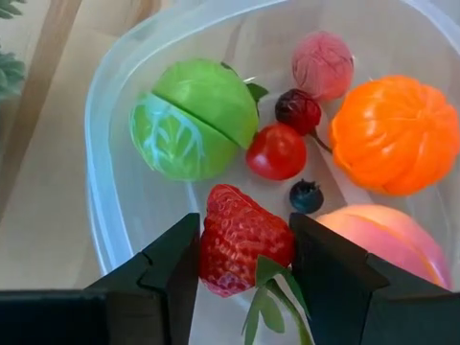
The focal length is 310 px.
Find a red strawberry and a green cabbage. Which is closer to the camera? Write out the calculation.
Red strawberry: at (239, 239), depth ≈ 9.3 cm
Green cabbage: at (192, 121), depth ≈ 11.9 cm
Compare the depths: 9.3 < 11.9
Answer: red strawberry
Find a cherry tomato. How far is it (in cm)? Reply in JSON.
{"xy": [277, 152], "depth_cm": 13.4}
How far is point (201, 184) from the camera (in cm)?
15.8
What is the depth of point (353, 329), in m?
0.066
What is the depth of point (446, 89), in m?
0.168
